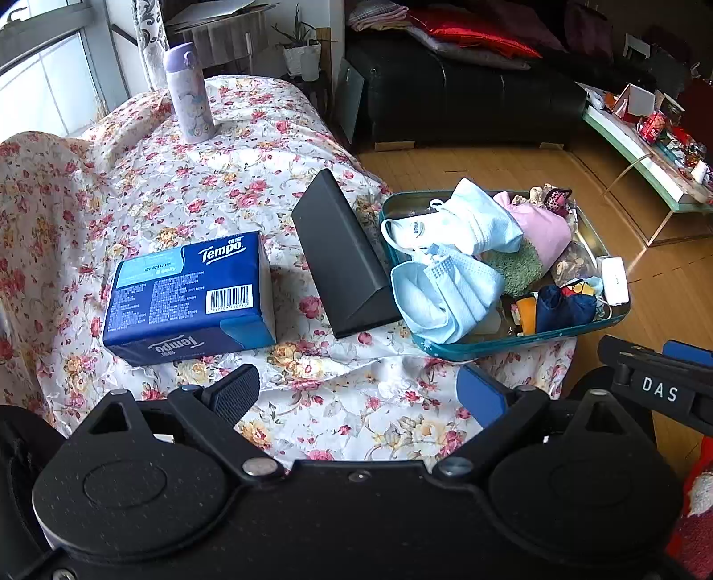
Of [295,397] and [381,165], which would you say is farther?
[381,165]

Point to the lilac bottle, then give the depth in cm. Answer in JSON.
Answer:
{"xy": [190, 93], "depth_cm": 42.3}

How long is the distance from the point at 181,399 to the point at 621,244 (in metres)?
1.33

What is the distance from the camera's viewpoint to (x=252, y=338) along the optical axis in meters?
0.26

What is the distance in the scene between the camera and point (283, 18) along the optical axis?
870 mm

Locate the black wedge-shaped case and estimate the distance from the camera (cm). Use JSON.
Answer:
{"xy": [343, 258], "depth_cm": 28.5}

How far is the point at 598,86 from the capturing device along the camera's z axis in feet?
4.79

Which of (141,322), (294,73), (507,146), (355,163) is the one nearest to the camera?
(141,322)

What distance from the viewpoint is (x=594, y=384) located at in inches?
10.73

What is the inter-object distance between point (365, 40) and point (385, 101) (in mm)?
339

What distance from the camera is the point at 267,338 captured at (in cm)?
26.8

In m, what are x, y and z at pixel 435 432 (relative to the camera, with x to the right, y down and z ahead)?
(0.061, 0.113, 0.246)

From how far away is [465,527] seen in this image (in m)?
0.04

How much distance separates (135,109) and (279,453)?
0.77 meters

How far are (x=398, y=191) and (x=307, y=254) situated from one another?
76.1 centimetres

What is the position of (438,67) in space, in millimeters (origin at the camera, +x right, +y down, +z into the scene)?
(258, -733, 889)

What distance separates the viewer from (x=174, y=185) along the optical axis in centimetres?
42.3

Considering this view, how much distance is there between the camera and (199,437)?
6.8cm

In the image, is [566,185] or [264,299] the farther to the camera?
[566,185]

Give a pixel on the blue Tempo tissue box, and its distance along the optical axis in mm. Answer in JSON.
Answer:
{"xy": [187, 294], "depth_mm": 245}

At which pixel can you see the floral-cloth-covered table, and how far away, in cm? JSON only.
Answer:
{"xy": [187, 178], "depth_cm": 43.2}
